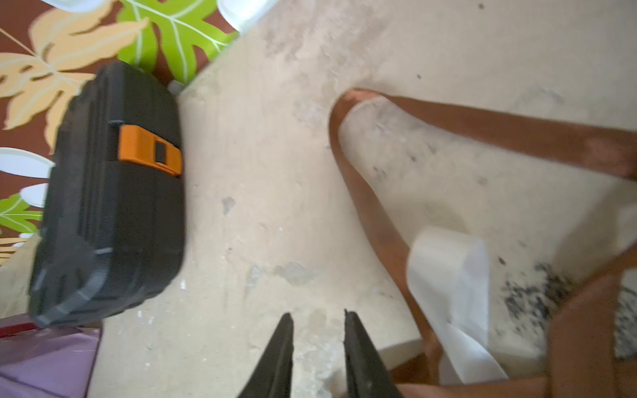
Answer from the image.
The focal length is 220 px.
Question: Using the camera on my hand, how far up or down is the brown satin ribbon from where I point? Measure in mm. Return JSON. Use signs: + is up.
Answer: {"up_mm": -17}

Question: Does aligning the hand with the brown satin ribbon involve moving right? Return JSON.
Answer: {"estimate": true}

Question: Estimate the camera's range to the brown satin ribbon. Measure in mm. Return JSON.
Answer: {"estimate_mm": 92}

